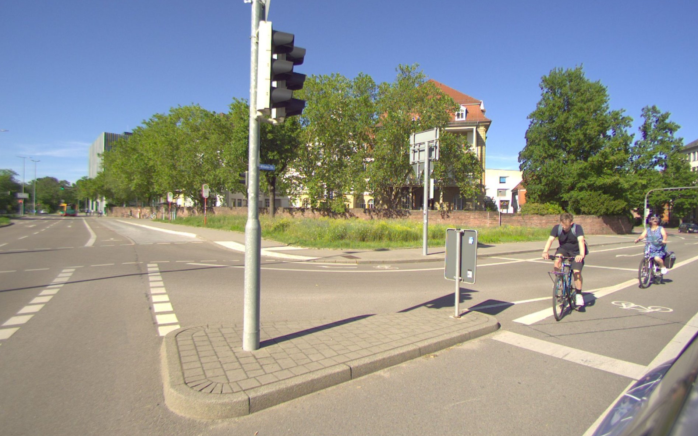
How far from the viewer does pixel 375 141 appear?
4705cm

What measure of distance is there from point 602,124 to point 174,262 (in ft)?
172

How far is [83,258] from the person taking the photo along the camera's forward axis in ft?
36.1

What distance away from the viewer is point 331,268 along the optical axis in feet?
36.7

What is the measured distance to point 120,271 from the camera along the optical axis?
348 inches

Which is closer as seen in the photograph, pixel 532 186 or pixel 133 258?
pixel 133 258

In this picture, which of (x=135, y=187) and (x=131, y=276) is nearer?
(x=131, y=276)

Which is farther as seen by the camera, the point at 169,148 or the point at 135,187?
the point at 135,187

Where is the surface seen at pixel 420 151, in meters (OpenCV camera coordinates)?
(3.14, -2.82, 16.15)

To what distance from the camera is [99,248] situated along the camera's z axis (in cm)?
1372

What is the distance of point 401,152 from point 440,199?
19178 millimetres

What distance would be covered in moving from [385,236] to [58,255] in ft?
44.5

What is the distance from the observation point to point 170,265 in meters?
10.0

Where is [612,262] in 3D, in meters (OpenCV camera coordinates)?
(10.19, 1.64, 14.31)

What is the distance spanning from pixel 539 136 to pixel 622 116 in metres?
10.4

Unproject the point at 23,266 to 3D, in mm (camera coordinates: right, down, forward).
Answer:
(-8645, 1245, 9583)

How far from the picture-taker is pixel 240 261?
1154 centimetres

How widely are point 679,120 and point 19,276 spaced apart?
61.6 meters

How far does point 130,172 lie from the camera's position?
58536mm

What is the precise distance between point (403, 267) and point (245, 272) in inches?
201

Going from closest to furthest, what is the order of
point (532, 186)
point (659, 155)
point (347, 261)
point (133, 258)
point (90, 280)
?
point (90, 280) < point (133, 258) < point (347, 261) < point (659, 155) < point (532, 186)

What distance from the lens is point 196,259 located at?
11176 millimetres

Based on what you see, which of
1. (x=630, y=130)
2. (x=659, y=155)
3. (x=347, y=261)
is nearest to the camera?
(x=347, y=261)
